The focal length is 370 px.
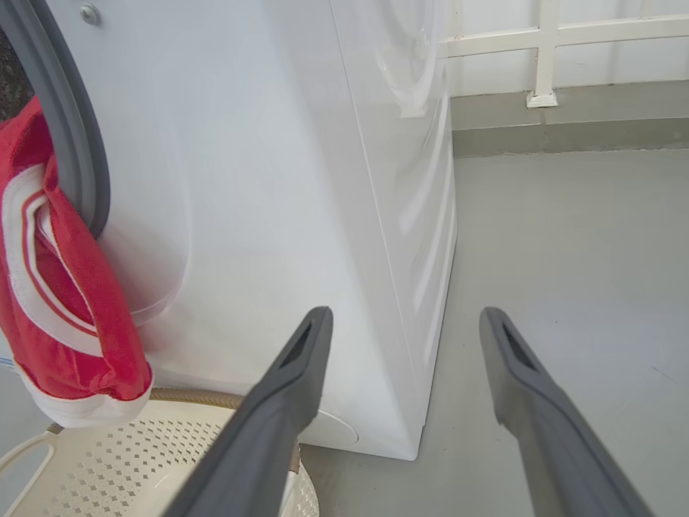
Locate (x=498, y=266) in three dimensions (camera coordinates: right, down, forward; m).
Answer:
(0.260, 0.012, 0.605)

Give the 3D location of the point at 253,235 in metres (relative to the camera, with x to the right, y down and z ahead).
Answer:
(-0.049, -0.012, 0.213)

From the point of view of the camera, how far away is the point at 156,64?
168mm

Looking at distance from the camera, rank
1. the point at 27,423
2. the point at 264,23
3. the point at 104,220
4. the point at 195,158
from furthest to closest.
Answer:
the point at 27,423 → the point at 104,220 → the point at 195,158 → the point at 264,23

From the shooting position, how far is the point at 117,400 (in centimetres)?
30.4

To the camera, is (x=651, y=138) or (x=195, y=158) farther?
(x=651, y=138)

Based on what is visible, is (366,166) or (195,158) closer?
(195,158)

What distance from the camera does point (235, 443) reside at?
0.06 m

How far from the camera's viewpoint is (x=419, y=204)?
0.36m

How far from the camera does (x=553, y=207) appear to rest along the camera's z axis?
2.271 ft

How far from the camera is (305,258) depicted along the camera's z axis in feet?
0.70

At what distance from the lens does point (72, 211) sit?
268 millimetres

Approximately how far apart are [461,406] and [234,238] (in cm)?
35.2

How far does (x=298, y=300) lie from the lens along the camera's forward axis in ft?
0.79

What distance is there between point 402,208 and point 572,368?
32.8 cm

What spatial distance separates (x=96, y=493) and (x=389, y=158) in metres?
0.47

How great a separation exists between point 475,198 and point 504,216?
0.09m

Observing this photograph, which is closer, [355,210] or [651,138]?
[355,210]

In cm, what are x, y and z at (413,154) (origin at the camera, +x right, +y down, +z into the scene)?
(6.1, -9.1, 33.2)

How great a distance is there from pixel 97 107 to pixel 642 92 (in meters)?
1.14

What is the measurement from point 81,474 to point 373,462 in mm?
310

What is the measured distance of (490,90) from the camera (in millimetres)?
1011

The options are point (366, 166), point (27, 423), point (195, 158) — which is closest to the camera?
point (195, 158)
